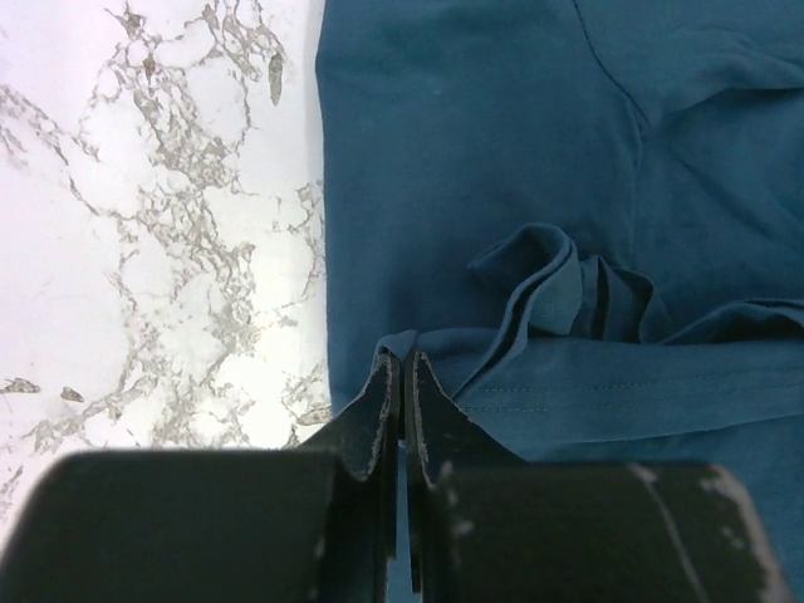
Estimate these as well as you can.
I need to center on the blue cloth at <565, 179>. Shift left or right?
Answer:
right
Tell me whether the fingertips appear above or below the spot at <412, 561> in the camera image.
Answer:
above
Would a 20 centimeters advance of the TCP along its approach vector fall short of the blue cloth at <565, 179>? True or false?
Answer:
false
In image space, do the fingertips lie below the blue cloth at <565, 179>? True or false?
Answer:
true
